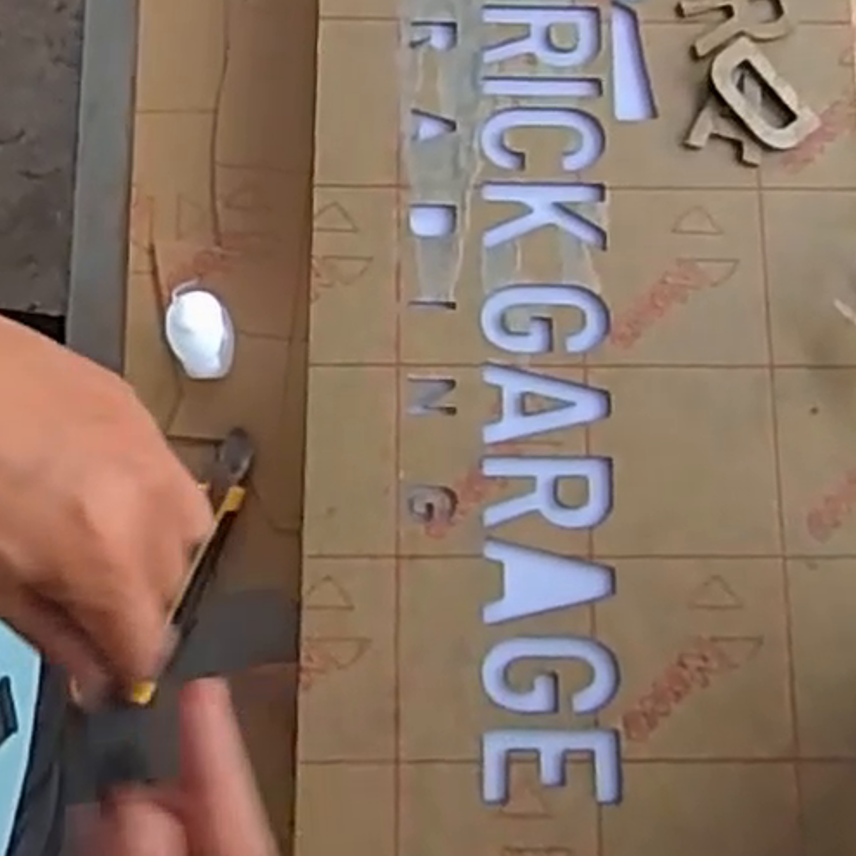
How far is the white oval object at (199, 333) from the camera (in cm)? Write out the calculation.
Opposite edges: (197, 286), (197, 381)
Physical size ≈ 5.2 cm
Size in the image = 381 - 286 = 95 px
Focal length ≈ 1160 px
Depth = focal length · physical size / size in the image = 1160 · 5.2 / 95 = 63.5 cm
